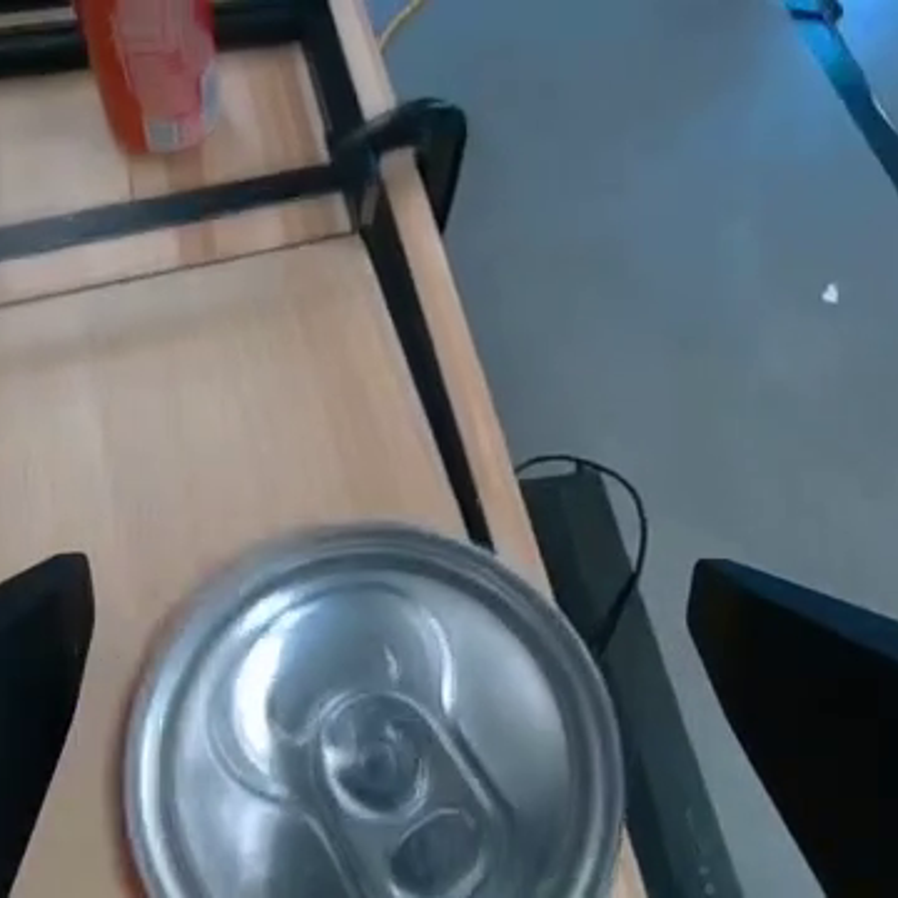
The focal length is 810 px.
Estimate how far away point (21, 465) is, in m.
0.227
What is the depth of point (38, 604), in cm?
8.8
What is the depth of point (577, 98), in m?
1.609
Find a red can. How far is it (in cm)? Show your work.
Position in the image: (150, 36)
Opposite edges: (98, 78), (213, 69)
Span in pixels = sqrt((213 - 98)^2 + (78 - 69)^2) = 115 px
True span ≈ 5.8 cm
Distance from the camera = focal length * true span / span in pixels = 810 * 5.8 / 115 = 40.9 cm
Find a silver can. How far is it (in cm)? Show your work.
Position in the image: (372, 744)
Opposite edges: (133, 710), (612, 710)
Span in pixels = 612 - 133 = 479 px
True span ≈ 12.2 cm
Distance from the camera = focal length * true span / span in pixels = 810 * 12.2 / 479 = 20.6 cm
